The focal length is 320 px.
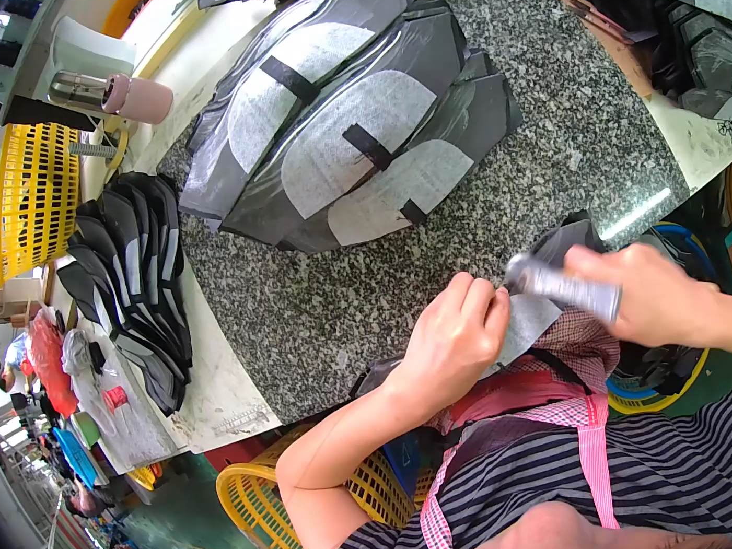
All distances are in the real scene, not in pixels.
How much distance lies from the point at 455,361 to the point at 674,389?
2.475 ft

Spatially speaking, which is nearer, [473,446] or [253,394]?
[473,446]

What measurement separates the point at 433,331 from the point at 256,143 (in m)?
0.20

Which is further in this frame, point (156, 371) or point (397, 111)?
point (156, 371)

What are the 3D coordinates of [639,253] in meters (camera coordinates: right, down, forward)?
(0.206, -0.015, 0.179)

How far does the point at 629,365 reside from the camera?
64.4cm

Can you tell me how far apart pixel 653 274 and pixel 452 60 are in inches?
9.85

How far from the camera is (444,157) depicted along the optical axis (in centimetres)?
26.8

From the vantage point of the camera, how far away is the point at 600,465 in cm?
16.1

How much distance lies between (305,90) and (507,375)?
0.42 metres

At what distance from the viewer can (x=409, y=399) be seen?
254 millimetres

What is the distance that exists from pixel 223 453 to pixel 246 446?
172 mm

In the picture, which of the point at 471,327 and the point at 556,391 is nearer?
the point at 471,327

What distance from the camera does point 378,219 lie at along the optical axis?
279mm

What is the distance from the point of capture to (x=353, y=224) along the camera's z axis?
293 millimetres

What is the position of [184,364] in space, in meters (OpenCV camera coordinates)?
(-0.324, 0.154, 0.482)

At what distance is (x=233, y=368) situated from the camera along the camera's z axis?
1.471 feet

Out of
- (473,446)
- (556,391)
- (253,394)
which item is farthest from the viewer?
(253,394)

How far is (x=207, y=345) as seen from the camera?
1.516ft

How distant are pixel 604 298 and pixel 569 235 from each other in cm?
13.0

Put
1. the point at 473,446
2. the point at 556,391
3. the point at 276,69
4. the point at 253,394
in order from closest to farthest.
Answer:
the point at 276,69 < the point at 473,446 < the point at 556,391 < the point at 253,394

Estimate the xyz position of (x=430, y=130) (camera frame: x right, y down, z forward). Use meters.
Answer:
(0.054, -0.127, 0.259)

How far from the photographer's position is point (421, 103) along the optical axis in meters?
0.23
